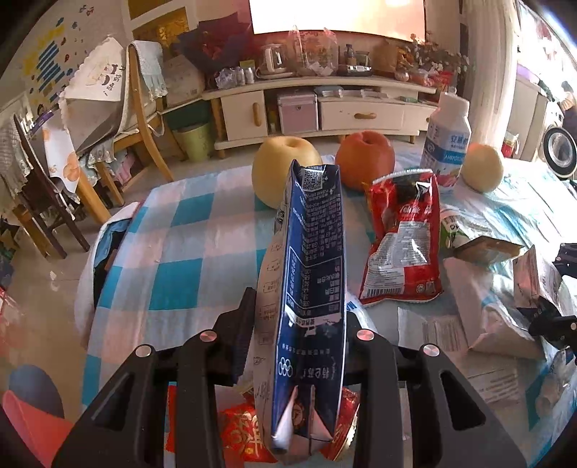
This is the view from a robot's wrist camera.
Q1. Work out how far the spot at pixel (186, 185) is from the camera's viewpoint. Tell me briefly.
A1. Around 310 mm.

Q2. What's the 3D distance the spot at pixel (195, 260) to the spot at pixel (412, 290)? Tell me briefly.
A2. Roughly 203 mm.

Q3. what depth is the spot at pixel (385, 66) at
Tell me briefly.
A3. It's roughly 1033 mm from the lens.

